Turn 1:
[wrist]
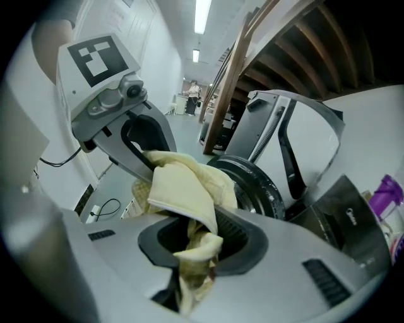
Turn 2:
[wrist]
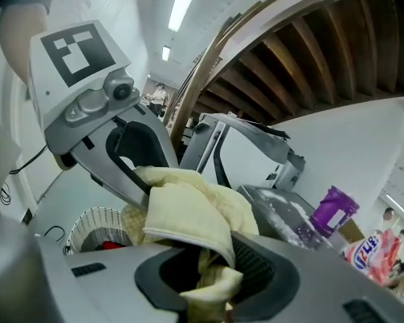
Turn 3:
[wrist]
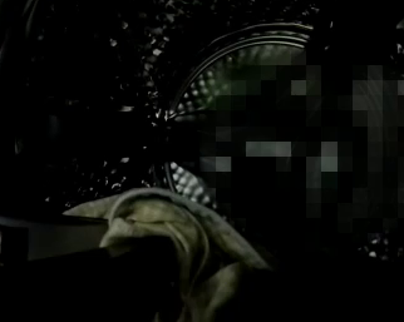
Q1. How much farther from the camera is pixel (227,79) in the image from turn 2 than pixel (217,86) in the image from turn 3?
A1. 75.0 cm

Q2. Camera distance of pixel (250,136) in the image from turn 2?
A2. 57.7 cm

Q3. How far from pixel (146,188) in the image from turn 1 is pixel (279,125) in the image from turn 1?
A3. 59.7 cm

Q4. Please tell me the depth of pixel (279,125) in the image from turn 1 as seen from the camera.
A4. 40.9 cm

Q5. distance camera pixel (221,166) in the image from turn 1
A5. 38.4 cm

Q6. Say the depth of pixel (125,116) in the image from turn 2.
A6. 11.4 cm

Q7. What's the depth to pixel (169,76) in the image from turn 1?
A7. 215.3 cm

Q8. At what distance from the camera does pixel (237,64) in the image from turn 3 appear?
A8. 38.2 cm

